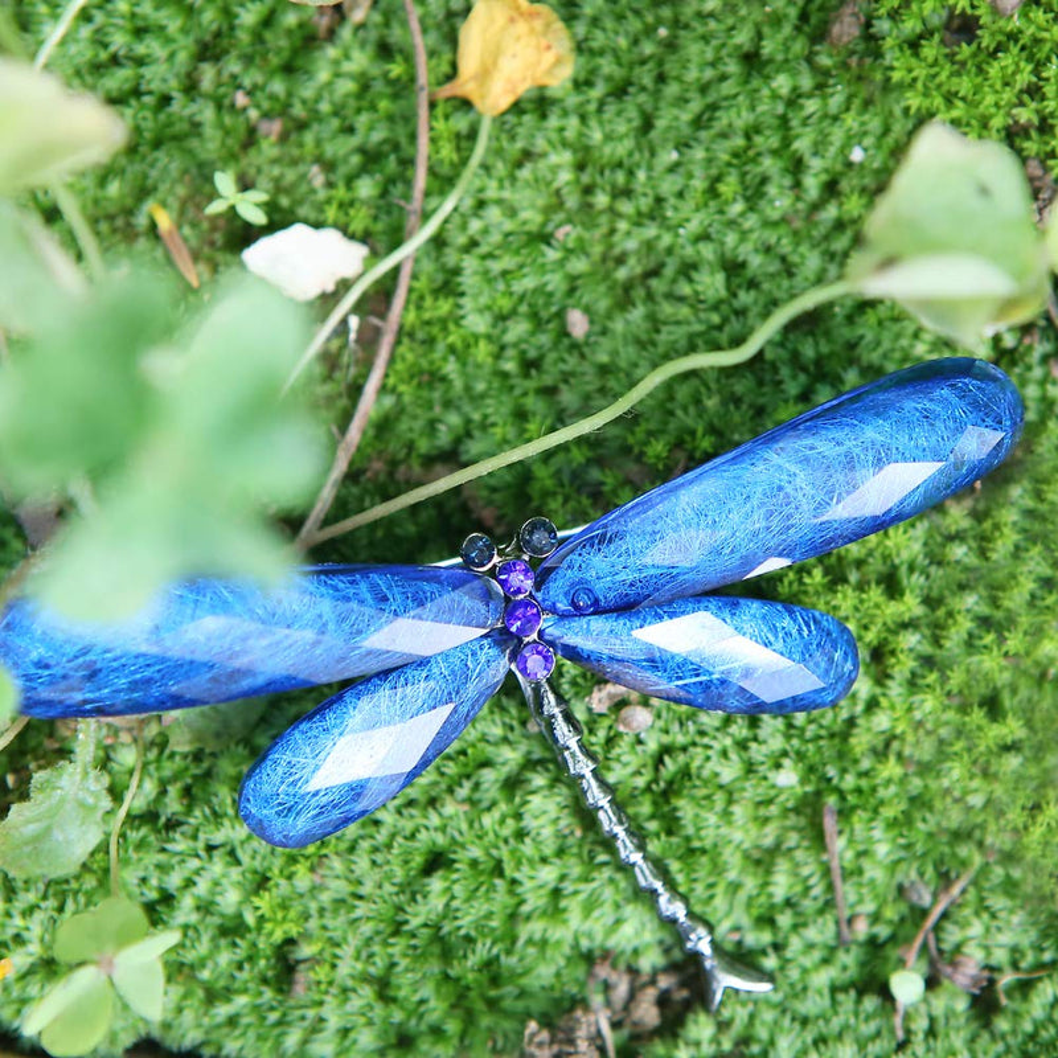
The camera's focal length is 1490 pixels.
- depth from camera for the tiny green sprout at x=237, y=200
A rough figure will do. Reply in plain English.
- Around 0.11 metres.
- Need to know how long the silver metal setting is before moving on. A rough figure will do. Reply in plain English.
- around 0.03 metres
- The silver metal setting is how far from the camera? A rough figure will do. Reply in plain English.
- About 0.11 metres.
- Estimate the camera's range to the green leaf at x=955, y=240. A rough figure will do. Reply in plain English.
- I'd say 0.09 metres.
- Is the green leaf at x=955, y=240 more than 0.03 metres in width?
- nope
